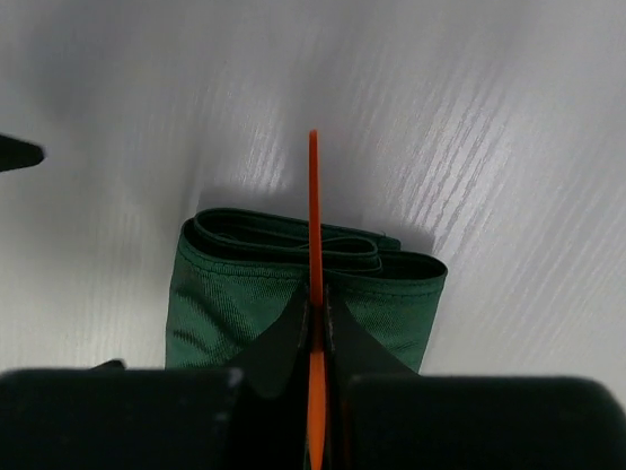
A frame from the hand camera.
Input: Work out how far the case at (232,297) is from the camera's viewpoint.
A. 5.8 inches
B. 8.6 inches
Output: A. 5.8 inches
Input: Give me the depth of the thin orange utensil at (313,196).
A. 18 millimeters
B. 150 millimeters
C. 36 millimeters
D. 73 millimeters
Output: B. 150 millimeters
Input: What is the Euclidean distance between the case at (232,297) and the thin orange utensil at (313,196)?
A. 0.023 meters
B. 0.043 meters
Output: B. 0.043 meters
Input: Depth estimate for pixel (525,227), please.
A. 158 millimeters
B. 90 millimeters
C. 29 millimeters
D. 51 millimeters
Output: A. 158 millimeters
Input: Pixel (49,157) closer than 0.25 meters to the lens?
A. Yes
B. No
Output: A. Yes
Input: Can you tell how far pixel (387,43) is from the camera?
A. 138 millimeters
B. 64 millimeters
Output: A. 138 millimeters
